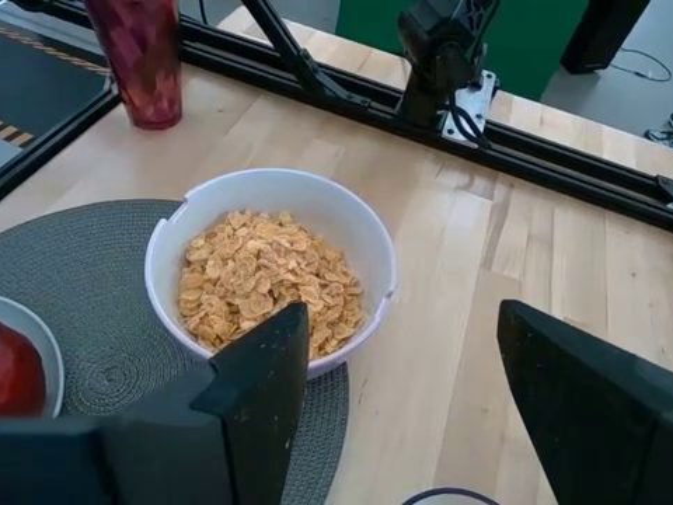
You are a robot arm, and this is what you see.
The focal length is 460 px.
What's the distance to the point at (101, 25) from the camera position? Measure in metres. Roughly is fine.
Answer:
0.45 m
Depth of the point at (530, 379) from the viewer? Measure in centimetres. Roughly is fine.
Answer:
9 cm
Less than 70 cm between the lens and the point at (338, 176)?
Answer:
yes
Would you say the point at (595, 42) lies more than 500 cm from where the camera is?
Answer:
no
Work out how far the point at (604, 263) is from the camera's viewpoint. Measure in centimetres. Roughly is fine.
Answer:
51 cm
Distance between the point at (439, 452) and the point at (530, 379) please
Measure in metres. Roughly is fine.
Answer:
0.31 m
